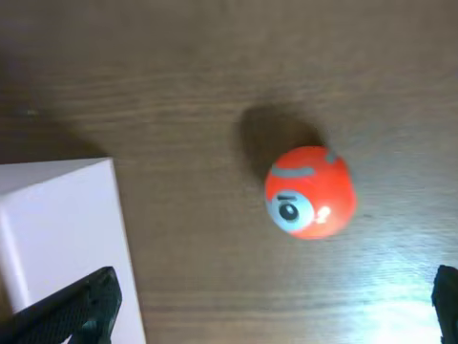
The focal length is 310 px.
Q: How far is the red ball in front of your fingers, counting only the direction they point in millimeters? Number only.
A: 90
Q: right shift needed to reach the red ball? Answer yes or no.
A: yes
